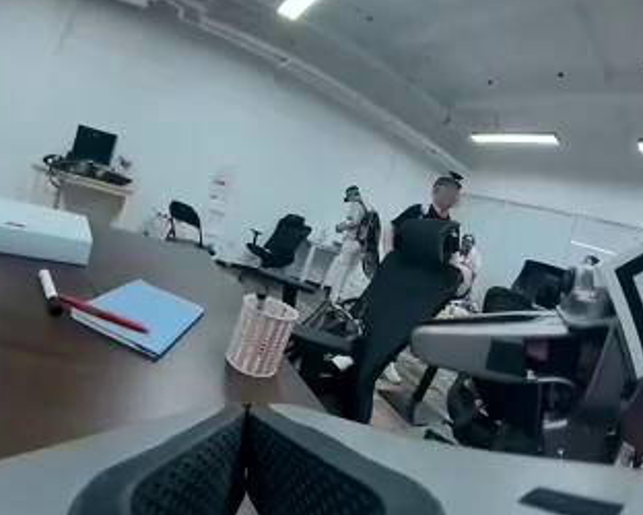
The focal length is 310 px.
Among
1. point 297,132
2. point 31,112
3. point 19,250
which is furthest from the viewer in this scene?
point 297,132

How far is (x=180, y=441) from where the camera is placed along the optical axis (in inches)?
2.88

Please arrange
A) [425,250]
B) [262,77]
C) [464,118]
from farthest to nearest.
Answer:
[464,118]
[262,77]
[425,250]

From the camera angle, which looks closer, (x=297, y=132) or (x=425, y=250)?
(x=425, y=250)

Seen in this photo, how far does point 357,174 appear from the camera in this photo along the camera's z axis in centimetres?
476.6

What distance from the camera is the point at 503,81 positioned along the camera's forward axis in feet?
12.437

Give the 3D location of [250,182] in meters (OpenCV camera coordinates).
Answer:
(-0.906, -0.995, 3.936)

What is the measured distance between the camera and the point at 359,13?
10.821 ft

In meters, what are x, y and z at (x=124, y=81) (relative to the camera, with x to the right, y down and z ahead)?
(-2.196, -2.107, 2.850)

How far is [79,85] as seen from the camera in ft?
8.471

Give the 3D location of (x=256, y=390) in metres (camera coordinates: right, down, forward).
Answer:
(-0.083, 0.183, 0.402)

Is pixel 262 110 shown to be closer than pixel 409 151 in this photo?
Yes

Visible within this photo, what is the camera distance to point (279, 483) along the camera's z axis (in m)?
0.084

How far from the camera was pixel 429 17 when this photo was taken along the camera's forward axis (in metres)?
3.063

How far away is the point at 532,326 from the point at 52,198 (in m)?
3.802

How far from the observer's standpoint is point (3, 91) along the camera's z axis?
2094 millimetres

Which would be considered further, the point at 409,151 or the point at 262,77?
the point at 409,151

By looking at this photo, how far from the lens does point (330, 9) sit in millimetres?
3313

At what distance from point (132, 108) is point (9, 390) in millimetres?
3856

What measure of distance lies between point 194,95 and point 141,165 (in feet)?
3.605

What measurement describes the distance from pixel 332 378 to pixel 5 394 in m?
0.981

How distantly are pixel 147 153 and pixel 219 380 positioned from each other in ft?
12.020

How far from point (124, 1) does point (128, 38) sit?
479 mm
